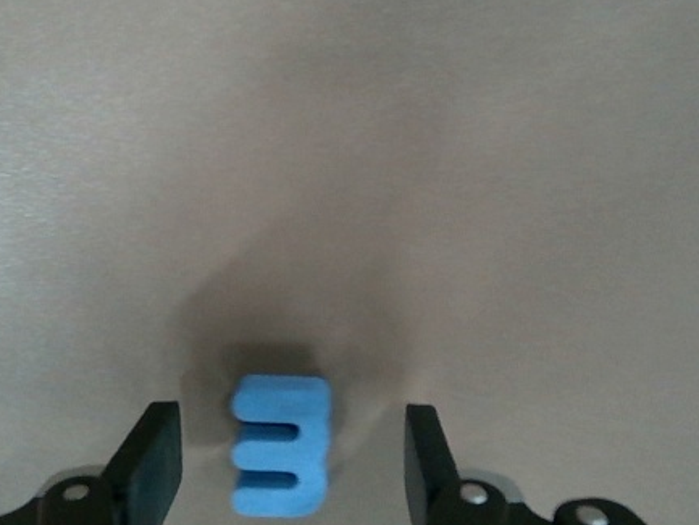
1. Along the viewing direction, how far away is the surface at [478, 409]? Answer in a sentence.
The estimated depth of the surface at [478, 409] from the camera is 16.6 cm.
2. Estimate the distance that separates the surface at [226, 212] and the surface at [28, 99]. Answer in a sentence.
Measured in 3D, the distance from the surface at [226, 212] to the surface at [28, 99] is 5.2 cm.
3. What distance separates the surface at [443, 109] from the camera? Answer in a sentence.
The surface at [443, 109] appears at a camera distance of 14.3 cm.
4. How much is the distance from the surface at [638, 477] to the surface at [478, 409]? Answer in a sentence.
From the surface at [638, 477] to the surface at [478, 409] it is 4.9 cm.
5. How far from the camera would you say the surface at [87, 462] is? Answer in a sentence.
The depth of the surface at [87, 462] is 16.6 cm.
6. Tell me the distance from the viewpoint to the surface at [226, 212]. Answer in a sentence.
The camera is separated from the surface at [226, 212] by 14.8 cm.
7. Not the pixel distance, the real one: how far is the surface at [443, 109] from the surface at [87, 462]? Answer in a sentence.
Between the surface at [443, 109] and the surface at [87, 462], the distance is 12.9 cm.
